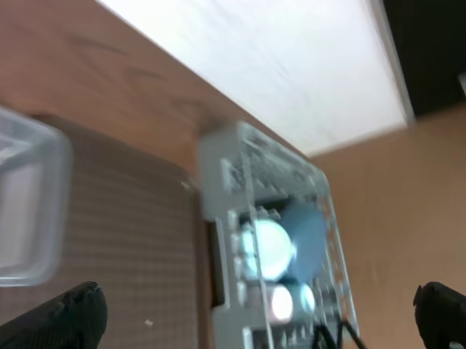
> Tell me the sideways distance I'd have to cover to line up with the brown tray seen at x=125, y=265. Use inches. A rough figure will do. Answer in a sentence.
Relative to the jaws, the side-to-side position of the brown tray seen at x=125, y=265 is 7 inches to the left.
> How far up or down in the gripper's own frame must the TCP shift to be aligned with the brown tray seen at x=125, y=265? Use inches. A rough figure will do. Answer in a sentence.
The up/down move of the end effector in its own frame that lines it up with the brown tray seen at x=125, y=265 is 8 inches down.
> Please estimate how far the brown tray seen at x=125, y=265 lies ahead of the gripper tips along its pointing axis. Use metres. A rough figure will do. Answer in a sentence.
In the gripper's forward direction, the gap from the tips to the brown tray seen at x=125, y=265 measures 0.26 metres.
